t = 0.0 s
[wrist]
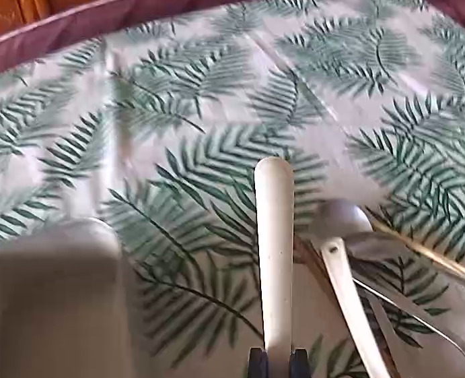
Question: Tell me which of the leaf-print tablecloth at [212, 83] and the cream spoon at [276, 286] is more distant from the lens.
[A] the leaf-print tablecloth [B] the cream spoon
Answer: A

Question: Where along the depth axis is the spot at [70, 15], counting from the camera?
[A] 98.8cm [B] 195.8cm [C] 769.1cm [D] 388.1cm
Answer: A

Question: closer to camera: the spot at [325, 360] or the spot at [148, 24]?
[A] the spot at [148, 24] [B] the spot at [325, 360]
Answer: B

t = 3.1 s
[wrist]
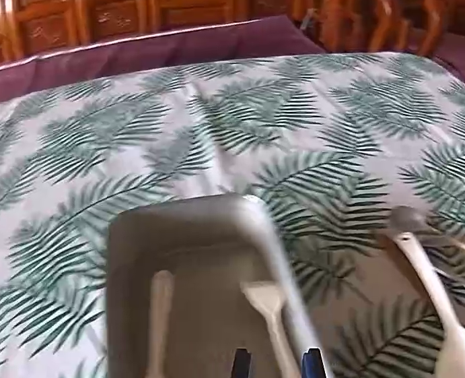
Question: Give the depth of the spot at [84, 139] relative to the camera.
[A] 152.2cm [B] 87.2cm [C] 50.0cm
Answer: C

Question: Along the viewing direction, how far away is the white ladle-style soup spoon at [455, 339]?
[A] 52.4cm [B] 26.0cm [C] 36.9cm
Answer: B

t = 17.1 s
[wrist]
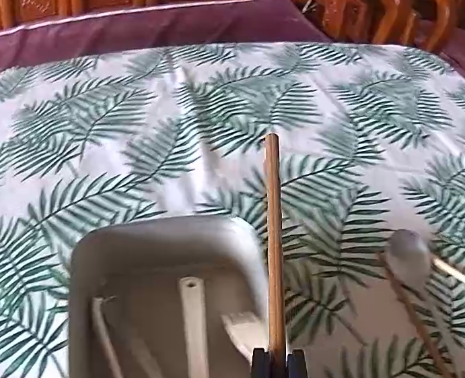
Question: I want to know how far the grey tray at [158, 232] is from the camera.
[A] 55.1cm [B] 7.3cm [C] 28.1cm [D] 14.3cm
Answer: C

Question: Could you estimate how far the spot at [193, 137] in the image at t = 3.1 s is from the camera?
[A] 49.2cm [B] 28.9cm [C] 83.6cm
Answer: A

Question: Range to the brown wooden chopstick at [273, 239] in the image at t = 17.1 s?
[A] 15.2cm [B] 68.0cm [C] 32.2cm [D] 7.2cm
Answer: A

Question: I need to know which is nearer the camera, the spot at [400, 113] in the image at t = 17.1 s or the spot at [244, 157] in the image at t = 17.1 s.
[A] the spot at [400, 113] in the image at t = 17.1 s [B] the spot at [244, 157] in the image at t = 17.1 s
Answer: B

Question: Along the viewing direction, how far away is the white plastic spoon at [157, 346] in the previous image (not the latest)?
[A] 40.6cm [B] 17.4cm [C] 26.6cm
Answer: C

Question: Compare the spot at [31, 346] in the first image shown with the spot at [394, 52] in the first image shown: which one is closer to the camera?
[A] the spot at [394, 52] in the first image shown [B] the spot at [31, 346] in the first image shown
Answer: B

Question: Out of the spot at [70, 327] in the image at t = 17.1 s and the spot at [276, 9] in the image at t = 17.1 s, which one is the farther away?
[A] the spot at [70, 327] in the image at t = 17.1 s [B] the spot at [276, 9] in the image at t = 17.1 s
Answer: B

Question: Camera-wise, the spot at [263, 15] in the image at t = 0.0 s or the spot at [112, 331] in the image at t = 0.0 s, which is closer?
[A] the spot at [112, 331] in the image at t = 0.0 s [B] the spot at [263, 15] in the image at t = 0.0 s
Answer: A

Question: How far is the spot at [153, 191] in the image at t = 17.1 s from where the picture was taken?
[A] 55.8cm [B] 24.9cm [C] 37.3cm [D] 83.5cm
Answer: C

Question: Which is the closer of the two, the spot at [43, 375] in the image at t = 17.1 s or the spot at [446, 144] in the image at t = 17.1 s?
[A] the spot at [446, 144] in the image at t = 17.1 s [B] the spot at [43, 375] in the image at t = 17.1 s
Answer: B

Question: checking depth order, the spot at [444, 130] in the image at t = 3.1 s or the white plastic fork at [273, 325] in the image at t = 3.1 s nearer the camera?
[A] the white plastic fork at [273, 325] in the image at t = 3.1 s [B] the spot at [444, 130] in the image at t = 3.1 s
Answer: A

